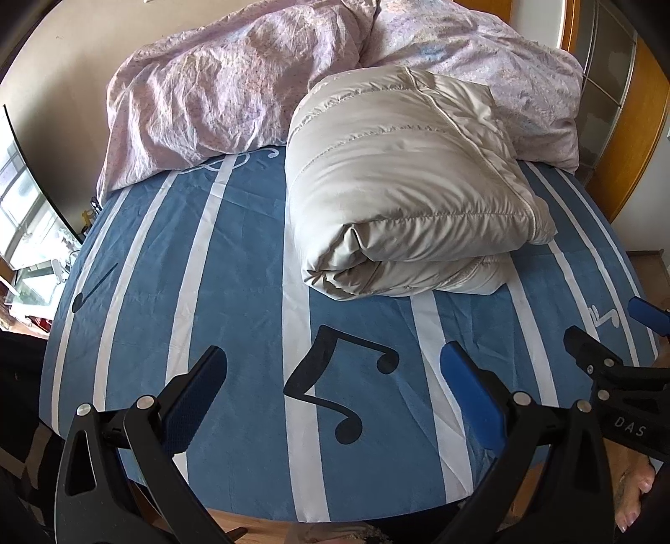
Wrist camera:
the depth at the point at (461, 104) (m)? about 0.233 m
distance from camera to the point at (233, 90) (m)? about 0.329 m
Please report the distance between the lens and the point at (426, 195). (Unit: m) about 0.155 m
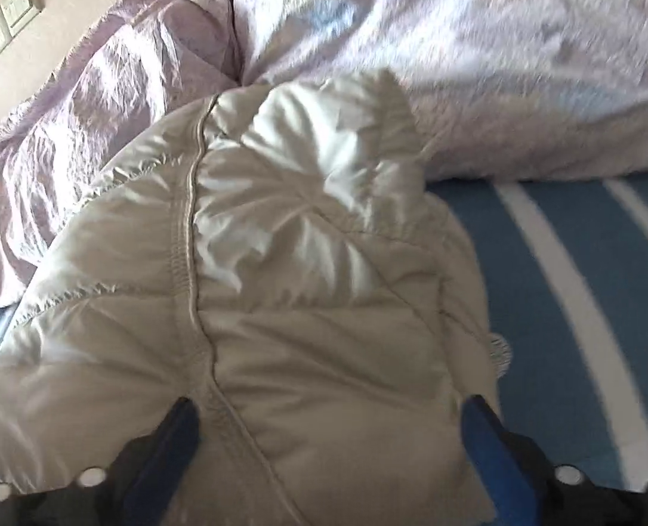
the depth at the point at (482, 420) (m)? about 0.087 m
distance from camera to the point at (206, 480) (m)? about 0.086 m
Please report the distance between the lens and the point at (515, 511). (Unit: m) about 0.059 m
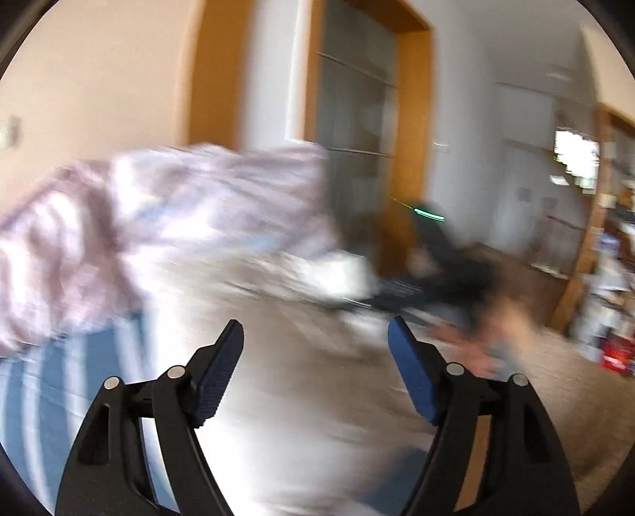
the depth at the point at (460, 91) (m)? about 1.287 m
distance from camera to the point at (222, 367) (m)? about 0.087 m
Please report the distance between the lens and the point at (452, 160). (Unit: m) about 1.466 m
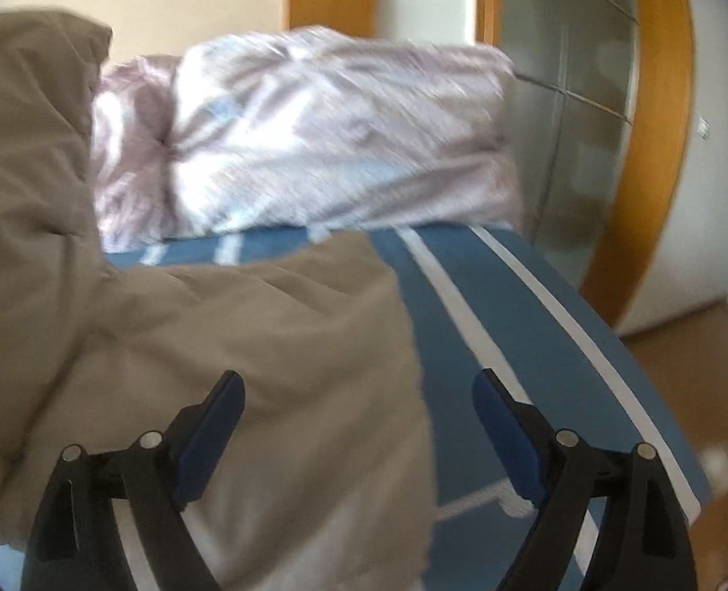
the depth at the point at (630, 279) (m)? about 1.020 m
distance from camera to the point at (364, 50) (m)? about 0.359 m
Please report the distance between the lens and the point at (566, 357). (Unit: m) about 0.282 m
